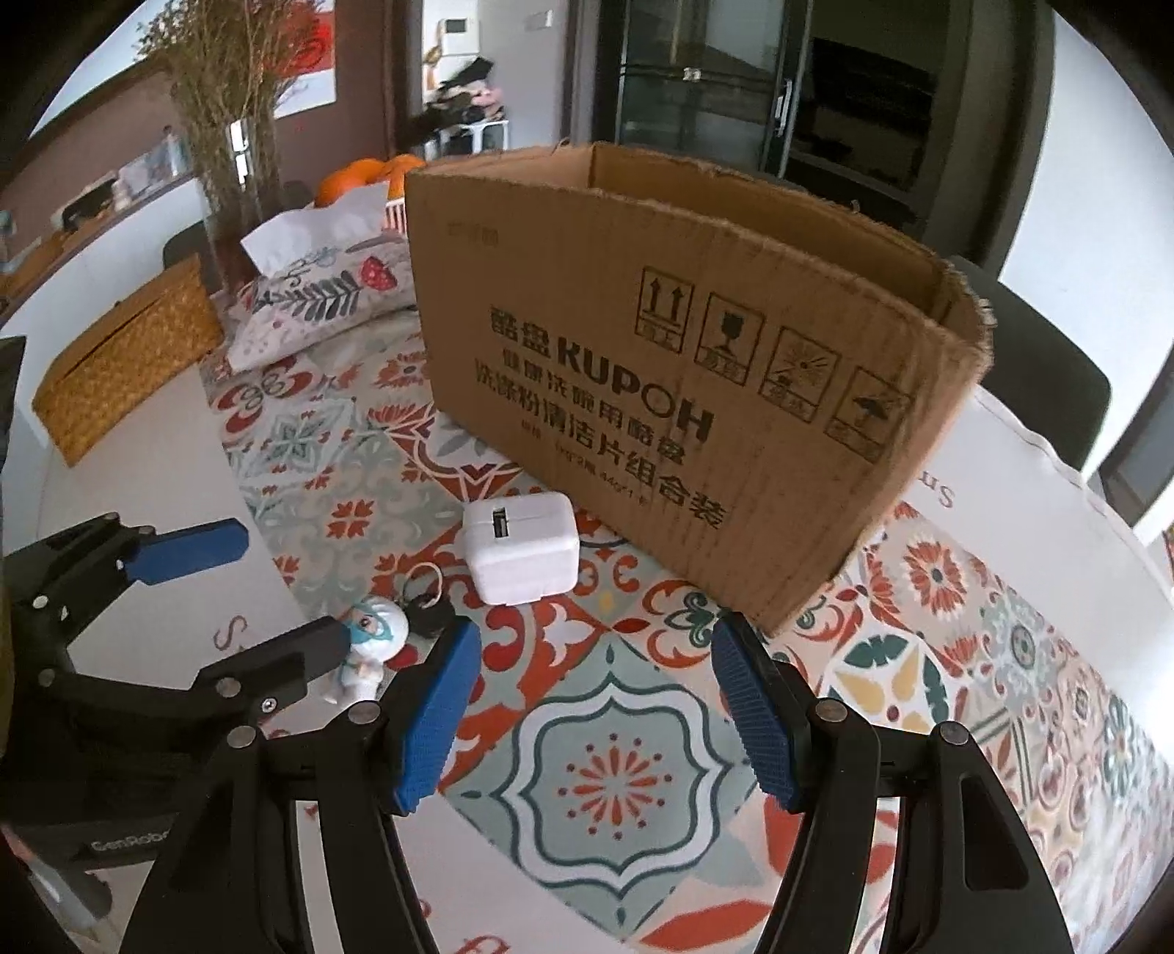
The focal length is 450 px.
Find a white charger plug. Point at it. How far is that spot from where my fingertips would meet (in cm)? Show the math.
Where the fingertips would meet: at (597, 629), depth ≈ 12.9 cm
White charger plug: at (519, 541), depth ≈ 16.5 cm
Forward = object depth − fingertip depth = 16.5 − 12.9 = 3.6 cm
Right of the fingertips ≈ -2.8 cm
Down from the fingertips ≈ -2.3 cm
Straight-line distance = √(forward² + right² + down²) = √(3.6² + (-2.8)² + (-2.3)²) = 5.1 cm
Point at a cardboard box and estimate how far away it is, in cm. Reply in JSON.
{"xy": [723, 359], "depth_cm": 11.9}
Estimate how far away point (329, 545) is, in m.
0.21
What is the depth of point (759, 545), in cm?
15.6
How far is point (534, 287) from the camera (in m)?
0.15
